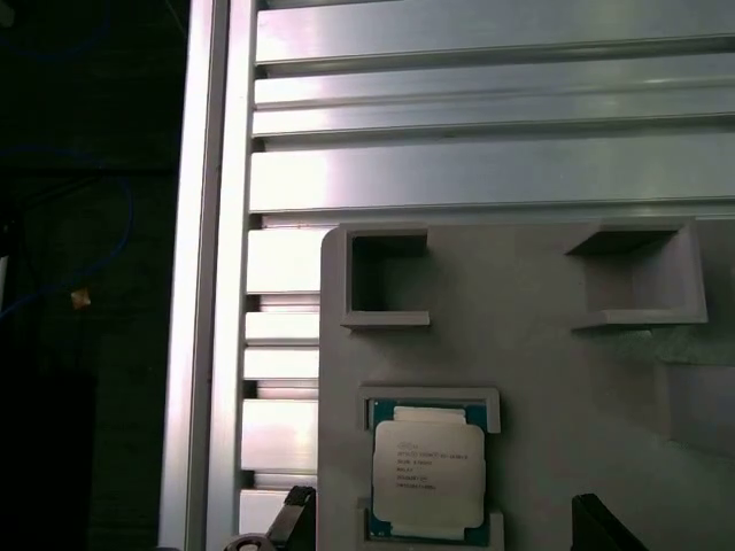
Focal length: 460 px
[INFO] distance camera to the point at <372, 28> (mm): 226
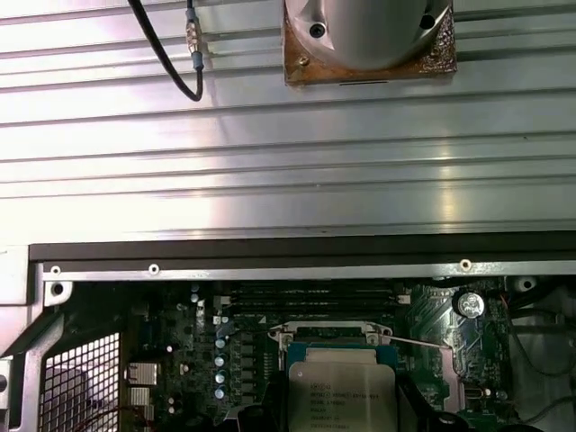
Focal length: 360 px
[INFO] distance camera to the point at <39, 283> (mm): 170
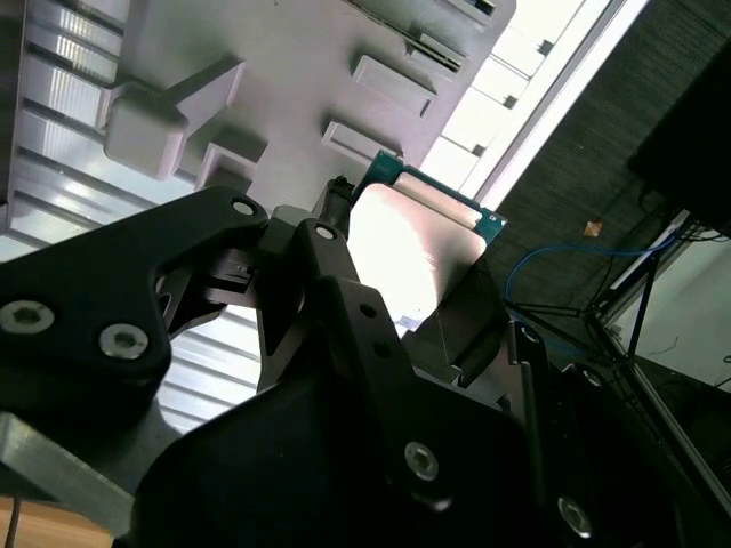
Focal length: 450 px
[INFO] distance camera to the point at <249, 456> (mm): 63
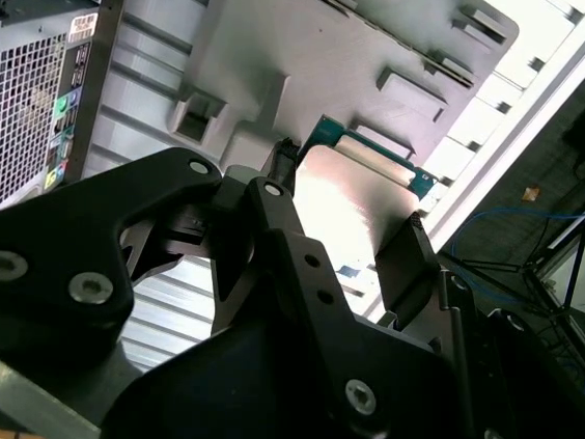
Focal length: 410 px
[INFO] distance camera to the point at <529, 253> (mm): 1400
